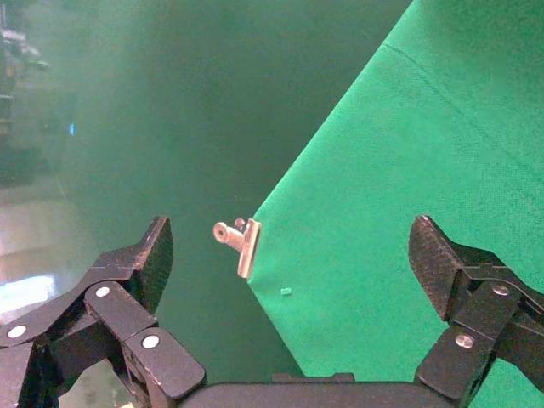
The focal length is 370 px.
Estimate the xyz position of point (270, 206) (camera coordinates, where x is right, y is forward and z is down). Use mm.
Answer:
(-1, 389, 2)

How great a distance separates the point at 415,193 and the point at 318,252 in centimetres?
11.3

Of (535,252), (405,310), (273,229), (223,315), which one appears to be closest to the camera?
(535,252)

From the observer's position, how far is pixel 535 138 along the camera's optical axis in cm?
23.0

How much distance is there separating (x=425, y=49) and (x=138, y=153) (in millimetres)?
437

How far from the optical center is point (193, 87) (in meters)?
0.45

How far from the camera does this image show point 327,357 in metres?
0.37

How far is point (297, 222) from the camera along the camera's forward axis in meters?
0.37

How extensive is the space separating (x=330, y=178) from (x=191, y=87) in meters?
0.22

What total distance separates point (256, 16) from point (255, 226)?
0.21m

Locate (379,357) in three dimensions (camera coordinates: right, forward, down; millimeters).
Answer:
(97, 332, 139)

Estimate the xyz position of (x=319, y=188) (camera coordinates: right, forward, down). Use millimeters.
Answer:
(44, 344, -14)

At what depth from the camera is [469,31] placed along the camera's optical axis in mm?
243

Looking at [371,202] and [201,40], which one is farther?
[201,40]

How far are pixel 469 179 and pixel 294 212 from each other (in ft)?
0.53

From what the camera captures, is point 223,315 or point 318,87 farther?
point 223,315

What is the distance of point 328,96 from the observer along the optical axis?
324 mm

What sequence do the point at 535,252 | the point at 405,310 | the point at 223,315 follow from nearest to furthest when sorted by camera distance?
the point at 535,252
the point at 405,310
the point at 223,315

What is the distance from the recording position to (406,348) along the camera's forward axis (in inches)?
12.34

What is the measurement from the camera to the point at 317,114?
0.34 metres

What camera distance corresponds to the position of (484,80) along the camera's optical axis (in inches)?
9.56

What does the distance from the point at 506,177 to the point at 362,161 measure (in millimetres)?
105
